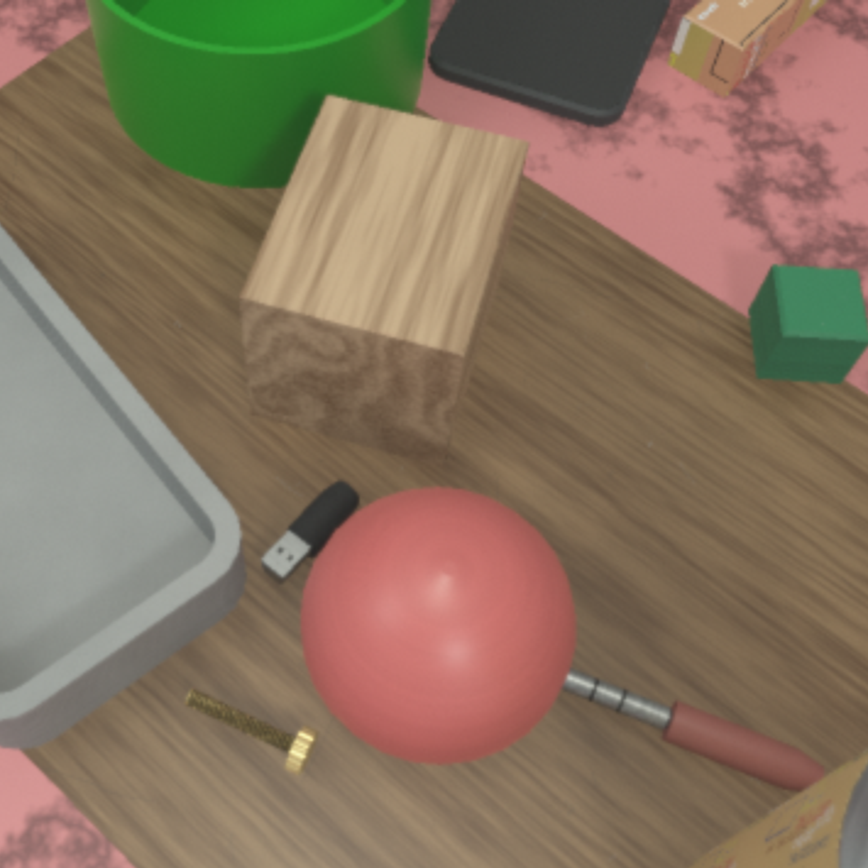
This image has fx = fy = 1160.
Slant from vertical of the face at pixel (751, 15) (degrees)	89
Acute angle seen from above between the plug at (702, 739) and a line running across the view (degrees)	21
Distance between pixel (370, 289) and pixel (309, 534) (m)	0.07
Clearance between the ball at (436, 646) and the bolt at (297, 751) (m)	0.01
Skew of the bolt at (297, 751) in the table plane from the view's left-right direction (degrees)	23
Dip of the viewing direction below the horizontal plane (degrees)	60
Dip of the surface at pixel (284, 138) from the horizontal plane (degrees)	89
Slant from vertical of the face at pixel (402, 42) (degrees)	1
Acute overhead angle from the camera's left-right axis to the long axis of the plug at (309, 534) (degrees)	52
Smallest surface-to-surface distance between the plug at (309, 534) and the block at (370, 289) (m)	0.02
